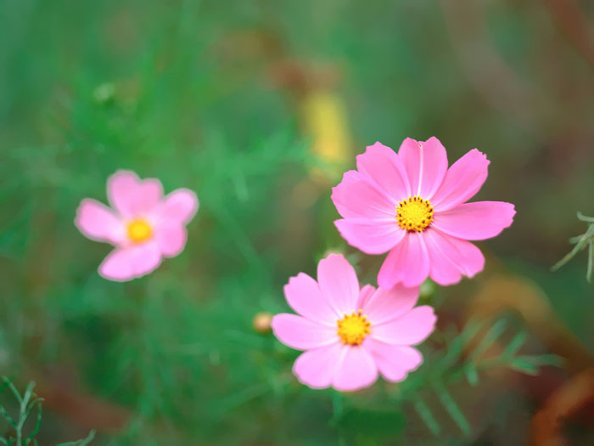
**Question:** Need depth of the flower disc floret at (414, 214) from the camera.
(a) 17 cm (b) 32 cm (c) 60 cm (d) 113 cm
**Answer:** (b) 32 cm

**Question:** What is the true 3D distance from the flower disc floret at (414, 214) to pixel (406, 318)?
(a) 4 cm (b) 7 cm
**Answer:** (a) 4 cm

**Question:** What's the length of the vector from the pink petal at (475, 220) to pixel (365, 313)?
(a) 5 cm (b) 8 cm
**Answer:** (a) 5 cm

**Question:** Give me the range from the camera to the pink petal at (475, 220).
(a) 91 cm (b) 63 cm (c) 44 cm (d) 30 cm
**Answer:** (d) 30 cm

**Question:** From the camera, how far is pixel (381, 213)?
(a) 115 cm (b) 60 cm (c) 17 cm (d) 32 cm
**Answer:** (d) 32 cm

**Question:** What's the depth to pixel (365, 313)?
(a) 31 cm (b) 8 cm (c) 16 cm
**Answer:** (a) 31 cm

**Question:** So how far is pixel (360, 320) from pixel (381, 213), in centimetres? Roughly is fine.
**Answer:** 4 cm.

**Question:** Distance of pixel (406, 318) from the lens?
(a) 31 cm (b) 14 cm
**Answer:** (a) 31 cm

